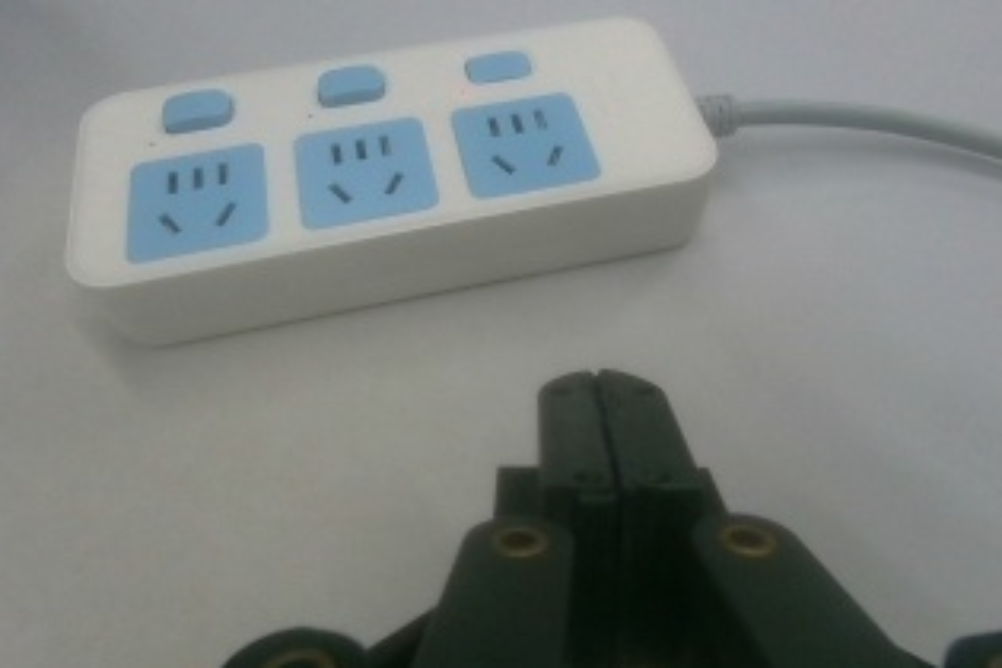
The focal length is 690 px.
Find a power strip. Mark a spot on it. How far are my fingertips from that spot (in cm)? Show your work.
Where the fingertips would meet: at (588, 421), depth ≈ 11.2 cm
Power strip: at (297, 192), depth ≈ 17.5 cm
Ahead = object depth − fingertip depth = 17.5 − 11.2 = 6.3 cm
Right of the fingertips ≈ -6.9 cm
Down from the fingertips ≈ -5.4 cm
Distance = √(ahead² + right² + down²) = √(6.3² + (-6.9)² + (-5.4)²) = 10.8 cm
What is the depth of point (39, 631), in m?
0.15
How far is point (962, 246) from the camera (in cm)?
20.5
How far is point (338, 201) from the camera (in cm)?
17.3
